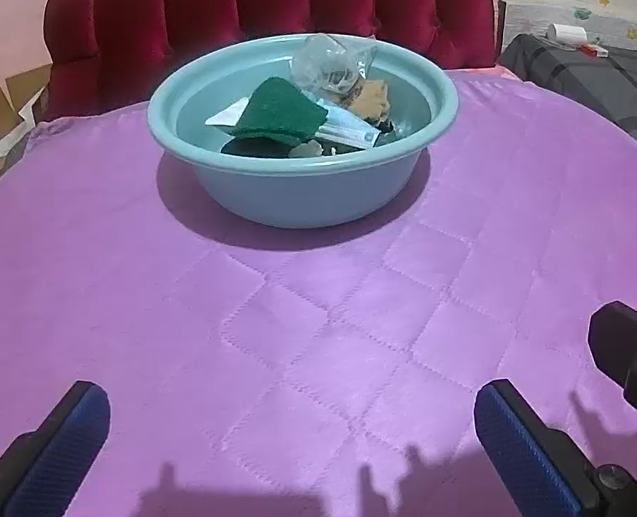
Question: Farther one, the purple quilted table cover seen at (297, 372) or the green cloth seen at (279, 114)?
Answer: The green cloth.

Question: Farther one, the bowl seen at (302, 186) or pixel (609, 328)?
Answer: The bowl seen at (302, 186).

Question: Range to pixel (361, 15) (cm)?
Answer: Around 102.4 cm.

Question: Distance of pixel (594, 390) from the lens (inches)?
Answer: Around 10.0 in.

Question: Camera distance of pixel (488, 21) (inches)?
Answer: Around 41.7 in.

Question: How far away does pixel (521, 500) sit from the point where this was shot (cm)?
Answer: Around 8.3 cm.

